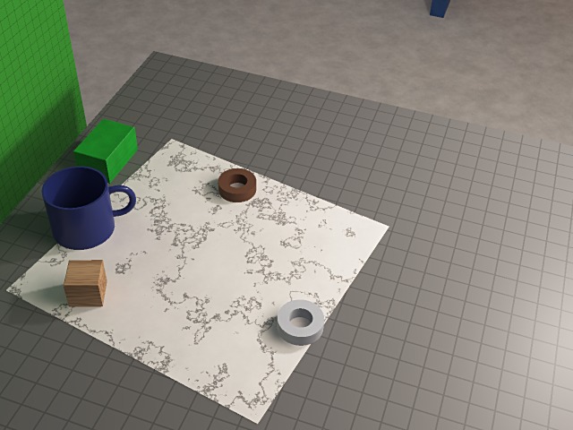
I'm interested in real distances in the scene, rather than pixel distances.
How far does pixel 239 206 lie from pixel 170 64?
1.374 feet

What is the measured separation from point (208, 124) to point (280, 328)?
0.472 meters

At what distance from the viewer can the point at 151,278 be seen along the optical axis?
3.525 feet

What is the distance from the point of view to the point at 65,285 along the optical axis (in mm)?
1001

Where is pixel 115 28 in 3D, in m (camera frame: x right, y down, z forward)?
(-0.652, -0.710, 2.892)

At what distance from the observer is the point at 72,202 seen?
1.155 metres

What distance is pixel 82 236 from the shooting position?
1089 mm

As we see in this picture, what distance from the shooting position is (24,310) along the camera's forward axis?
3.371 feet

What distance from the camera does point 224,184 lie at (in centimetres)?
119.2

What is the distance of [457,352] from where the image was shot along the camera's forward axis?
1.001 metres

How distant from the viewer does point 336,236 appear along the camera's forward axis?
1.144 meters

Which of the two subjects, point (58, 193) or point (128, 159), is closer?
point (58, 193)

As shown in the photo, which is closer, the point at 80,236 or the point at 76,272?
the point at 76,272

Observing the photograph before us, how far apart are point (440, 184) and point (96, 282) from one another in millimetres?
570

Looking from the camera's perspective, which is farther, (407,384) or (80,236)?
(80,236)

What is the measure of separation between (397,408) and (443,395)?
6.4 cm

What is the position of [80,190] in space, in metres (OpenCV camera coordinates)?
(-0.311, -0.037, 1.145)

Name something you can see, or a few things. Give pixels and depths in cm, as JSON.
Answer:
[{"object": "mug", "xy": [87, 219], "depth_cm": 107.1}]
